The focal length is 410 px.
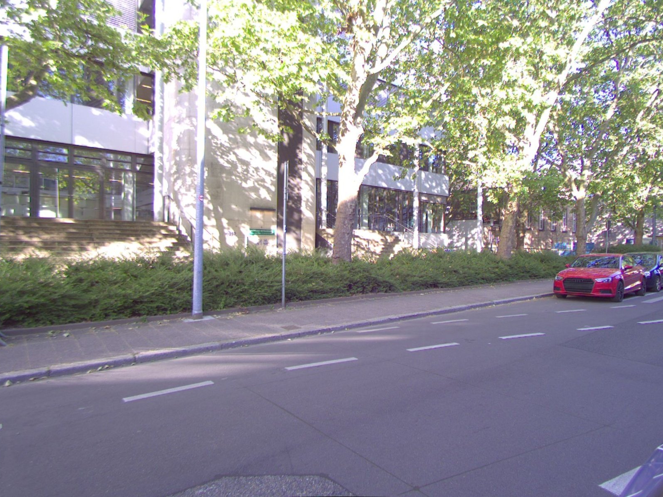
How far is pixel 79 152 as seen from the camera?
22.2 metres

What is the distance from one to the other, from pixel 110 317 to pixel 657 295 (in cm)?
1518

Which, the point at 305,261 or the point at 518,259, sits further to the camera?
the point at 518,259

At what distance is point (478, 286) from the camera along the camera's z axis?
14.3 metres

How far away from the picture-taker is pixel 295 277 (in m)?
10.1

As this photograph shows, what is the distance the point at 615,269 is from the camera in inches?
476

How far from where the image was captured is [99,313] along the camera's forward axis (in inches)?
287

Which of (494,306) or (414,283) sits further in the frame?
(414,283)

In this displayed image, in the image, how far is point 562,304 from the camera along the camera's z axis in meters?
10.9

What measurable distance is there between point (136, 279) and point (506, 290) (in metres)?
10.9

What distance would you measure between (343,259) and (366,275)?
30.2 inches

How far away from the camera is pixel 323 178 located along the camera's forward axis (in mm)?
21424

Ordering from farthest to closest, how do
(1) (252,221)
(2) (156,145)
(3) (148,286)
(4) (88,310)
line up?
(1) (252,221), (2) (156,145), (3) (148,286), (4) (88,310)

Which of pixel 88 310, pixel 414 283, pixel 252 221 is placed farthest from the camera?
pixel 252 221

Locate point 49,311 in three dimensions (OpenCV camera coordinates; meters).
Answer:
(-4.63, 1.00, 6.86)

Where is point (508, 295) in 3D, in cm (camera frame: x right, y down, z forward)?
(537, 137, 1240)

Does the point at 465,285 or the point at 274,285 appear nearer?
the point at 274,285

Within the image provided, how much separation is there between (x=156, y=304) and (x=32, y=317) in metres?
1.87

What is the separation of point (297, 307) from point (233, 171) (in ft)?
31.2

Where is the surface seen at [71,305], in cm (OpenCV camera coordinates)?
(-442, 93, 711)

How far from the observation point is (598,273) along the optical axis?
39.1ft

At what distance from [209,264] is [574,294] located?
11.6 metres

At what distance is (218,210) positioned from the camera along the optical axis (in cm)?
1691
